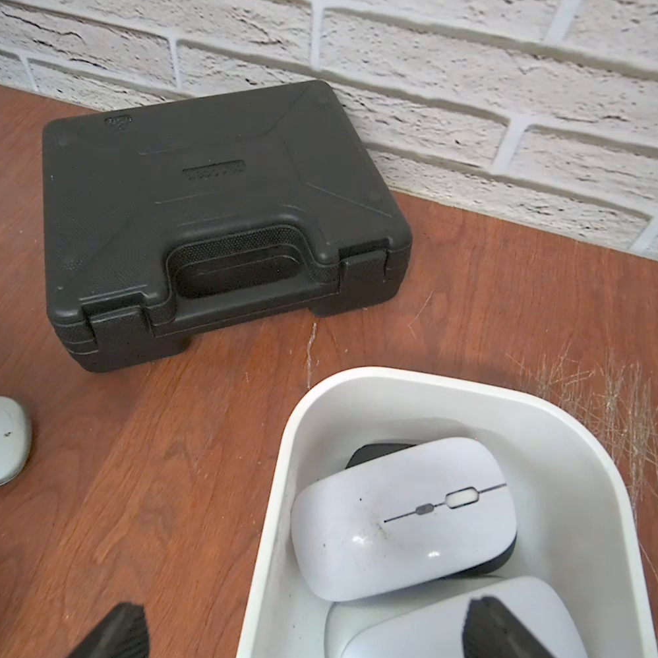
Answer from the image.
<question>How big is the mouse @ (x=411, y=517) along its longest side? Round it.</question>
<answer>0.11 metres</answer>
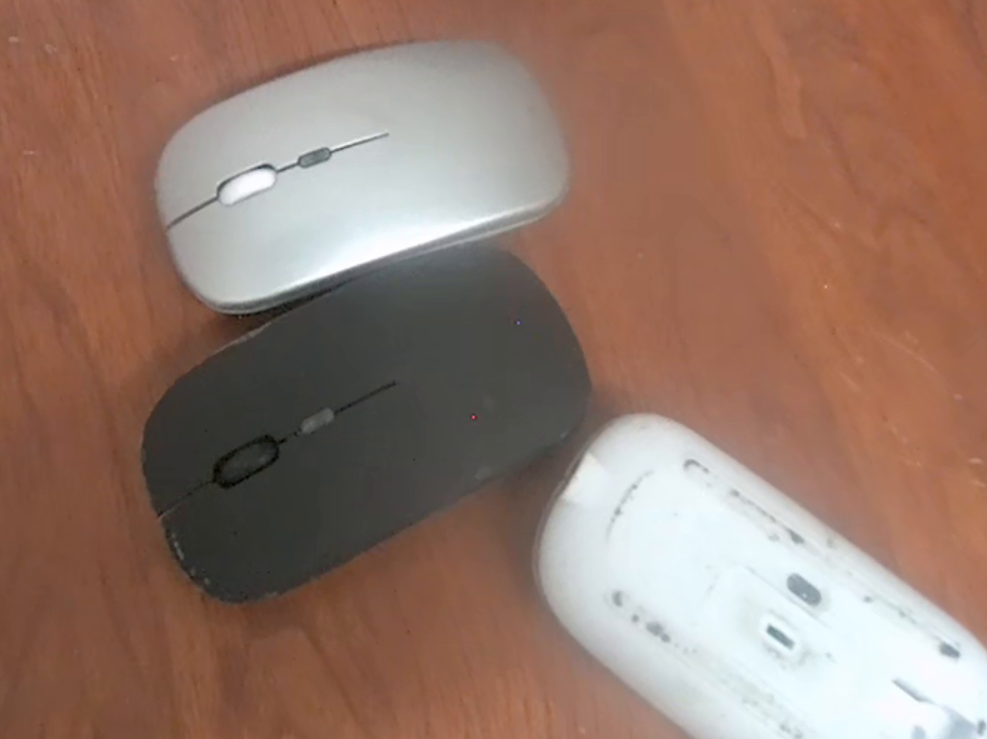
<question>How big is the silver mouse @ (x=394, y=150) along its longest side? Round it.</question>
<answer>0.11 metres</answer>
